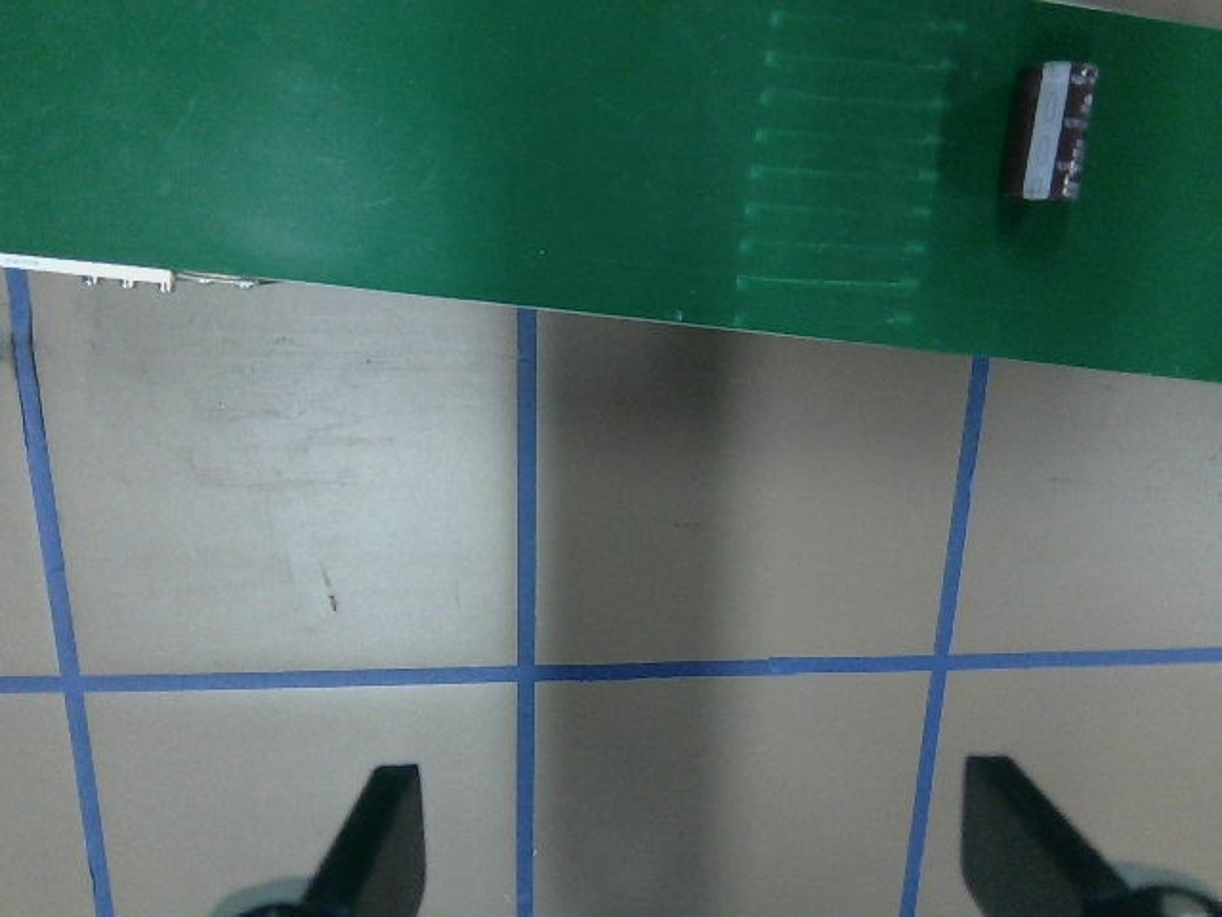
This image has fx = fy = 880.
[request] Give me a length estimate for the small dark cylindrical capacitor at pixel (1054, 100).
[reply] Maybe 2.1 in.
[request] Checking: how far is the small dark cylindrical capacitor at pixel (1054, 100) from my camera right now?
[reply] Approximately 14.3 in.
